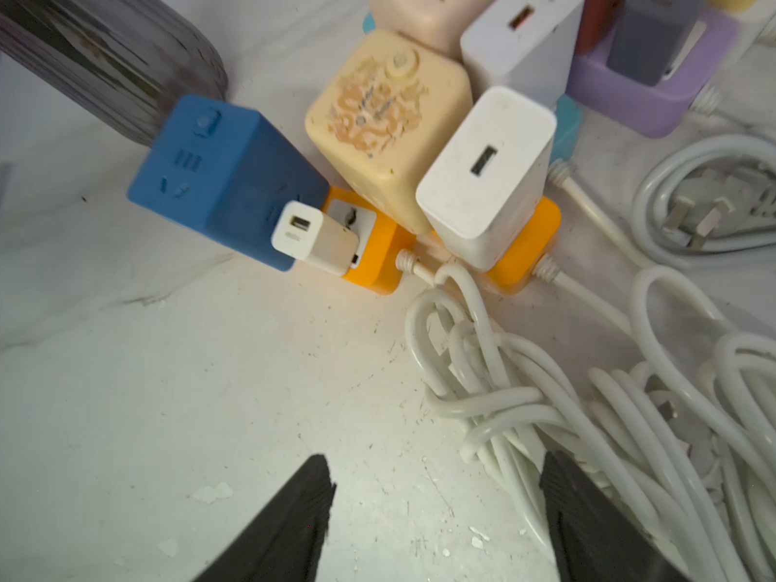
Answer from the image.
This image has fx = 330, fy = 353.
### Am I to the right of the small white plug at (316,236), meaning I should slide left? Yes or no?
Yes.

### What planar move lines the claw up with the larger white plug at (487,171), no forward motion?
1.9 cm to the right / 6.9 cm up.

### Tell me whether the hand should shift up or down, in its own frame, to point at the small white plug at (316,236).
Up.

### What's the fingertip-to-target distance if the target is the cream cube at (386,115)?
12.2 cm.

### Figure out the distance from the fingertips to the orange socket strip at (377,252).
12.1 cm.

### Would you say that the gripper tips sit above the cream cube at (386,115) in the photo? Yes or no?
No.

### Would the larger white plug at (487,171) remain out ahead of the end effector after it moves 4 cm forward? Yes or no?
Yes.

